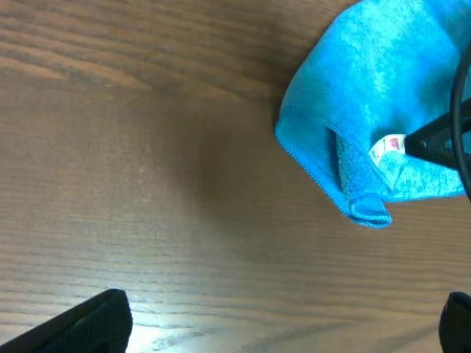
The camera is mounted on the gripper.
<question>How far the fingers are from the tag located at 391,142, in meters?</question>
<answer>0.207 meters</answer>
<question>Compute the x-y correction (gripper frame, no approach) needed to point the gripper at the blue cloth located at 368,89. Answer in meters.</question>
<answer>0.072 meters to the right, 0.022 meters up</answer>
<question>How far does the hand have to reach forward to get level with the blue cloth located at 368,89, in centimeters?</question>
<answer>22.0 centimeters</answer>
